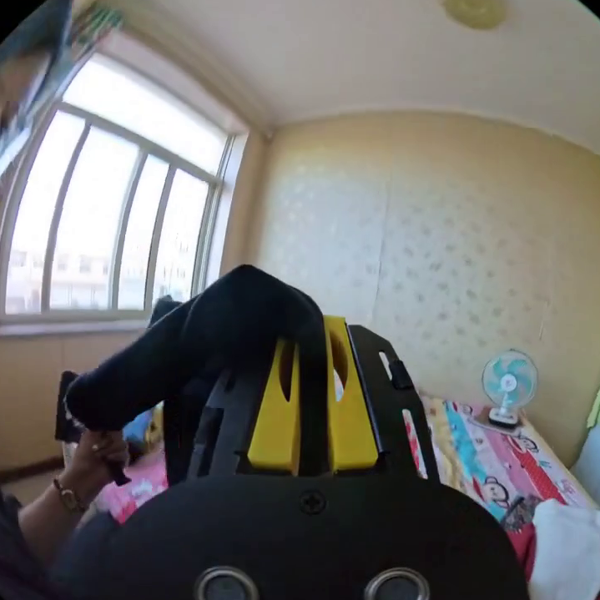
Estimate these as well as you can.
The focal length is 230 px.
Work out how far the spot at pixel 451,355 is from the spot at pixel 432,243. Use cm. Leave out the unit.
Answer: 86.4
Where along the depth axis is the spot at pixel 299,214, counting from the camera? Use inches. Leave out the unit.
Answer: 85.2
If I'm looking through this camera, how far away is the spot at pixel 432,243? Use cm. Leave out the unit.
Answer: 158.8
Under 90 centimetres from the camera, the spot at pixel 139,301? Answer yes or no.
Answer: no
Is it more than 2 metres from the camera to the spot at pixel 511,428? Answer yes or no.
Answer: no
